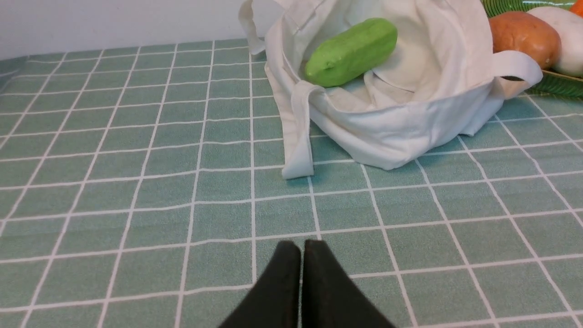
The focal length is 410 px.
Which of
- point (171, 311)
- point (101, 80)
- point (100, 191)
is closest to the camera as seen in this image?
point (171, 311)

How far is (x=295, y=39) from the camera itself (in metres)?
0.401

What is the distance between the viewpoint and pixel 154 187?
0.334 metres

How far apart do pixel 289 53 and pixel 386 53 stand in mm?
108

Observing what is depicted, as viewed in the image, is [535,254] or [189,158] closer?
[535,254]

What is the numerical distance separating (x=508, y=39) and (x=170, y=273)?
0.393 metres

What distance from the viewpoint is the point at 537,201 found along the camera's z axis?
314mm

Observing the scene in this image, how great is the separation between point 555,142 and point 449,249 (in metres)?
0.169

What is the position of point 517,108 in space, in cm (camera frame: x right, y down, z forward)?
(21.9, -5.9, 40.4)

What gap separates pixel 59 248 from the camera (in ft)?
0.952

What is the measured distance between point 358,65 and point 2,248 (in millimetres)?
340

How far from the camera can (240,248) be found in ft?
0.941

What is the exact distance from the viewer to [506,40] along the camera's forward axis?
16.74 inches

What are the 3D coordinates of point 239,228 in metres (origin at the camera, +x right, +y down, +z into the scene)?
(-0.039, 0.044, 0.300)

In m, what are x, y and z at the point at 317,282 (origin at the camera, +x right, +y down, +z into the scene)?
(0.005, 0.025, 0.091)

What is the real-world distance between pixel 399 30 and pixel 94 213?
1.141 feet

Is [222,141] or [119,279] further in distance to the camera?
[222,141]

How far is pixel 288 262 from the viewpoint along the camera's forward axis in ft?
0.326

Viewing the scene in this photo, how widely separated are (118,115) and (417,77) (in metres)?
0.306

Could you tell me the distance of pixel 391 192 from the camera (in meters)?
0.325

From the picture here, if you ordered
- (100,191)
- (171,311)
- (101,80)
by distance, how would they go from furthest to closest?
(101,80)
(100,191)
(171,311)

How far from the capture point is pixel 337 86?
1.410 feet

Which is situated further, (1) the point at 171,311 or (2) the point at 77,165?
(2) the point at 77,165
